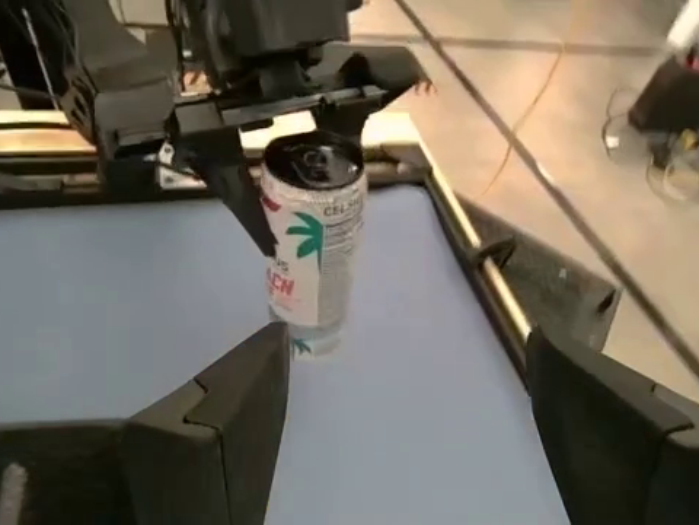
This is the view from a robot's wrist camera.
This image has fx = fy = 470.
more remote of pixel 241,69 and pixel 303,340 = pixel 303,340
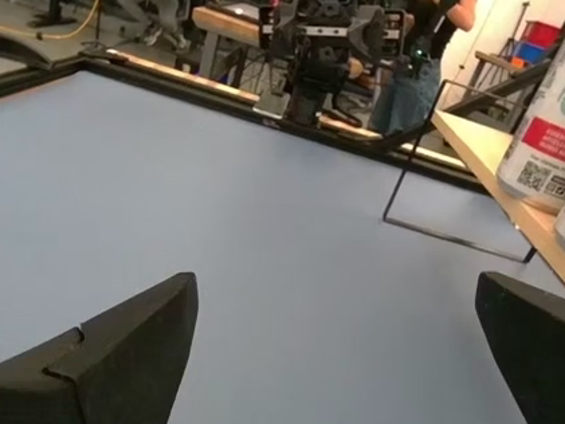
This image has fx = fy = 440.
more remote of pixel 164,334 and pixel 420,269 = pixel 420,269
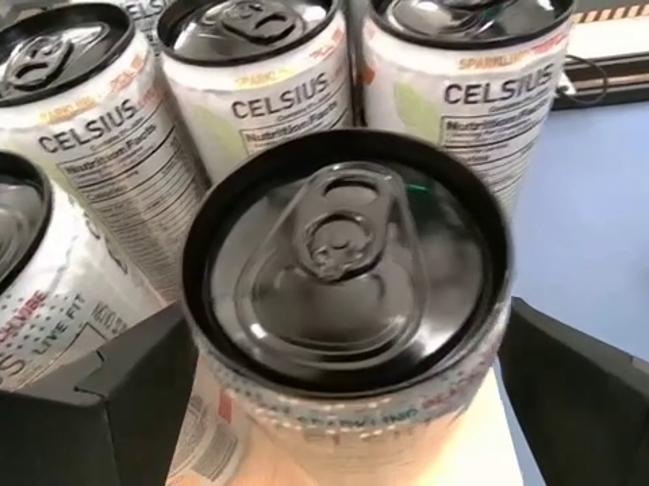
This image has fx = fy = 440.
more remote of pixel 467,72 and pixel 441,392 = pixel 467,72
